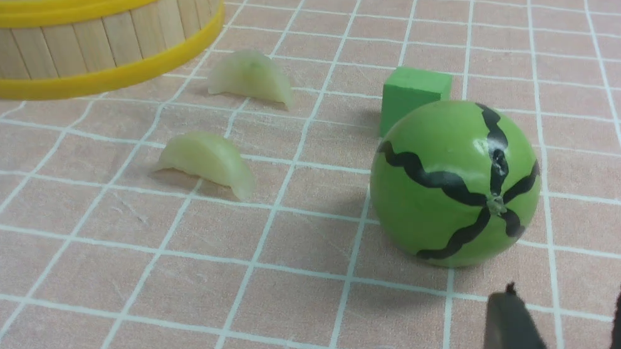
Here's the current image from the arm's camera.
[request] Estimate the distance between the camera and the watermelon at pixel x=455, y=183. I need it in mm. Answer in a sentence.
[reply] The watermelon at pixel x=455, y=183 lies at roughly 235 millimeters from the camera.
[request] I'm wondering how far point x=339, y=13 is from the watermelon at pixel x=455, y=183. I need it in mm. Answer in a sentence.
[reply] The segment joining the watermelon at pixel x=455, y=183 and point x=339, y=13 has a length of 295 millimeters.
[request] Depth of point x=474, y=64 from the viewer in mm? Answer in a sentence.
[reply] In camera coordinates, point x=474, y=64 has a depth of 426 millimeters.
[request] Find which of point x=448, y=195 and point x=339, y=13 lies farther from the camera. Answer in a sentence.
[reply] For point x=448, y=195 versus point x=339, y=13, the deeper object is point x=339, y=13.
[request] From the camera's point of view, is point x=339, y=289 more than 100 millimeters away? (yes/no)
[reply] Yes
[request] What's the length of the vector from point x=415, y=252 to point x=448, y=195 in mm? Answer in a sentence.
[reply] The 3D distance between point x=415, y=252 and point x=448, y=195 comes to 40 millimeters.
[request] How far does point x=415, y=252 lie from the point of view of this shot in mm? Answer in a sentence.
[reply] In this image, the depth of point x=415, y=252 is roughly 263 millimeters.
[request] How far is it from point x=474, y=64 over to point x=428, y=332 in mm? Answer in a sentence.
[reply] The actual distance between point x=474, y=64 and point x=428, y=332 is close to 244 millimeters.
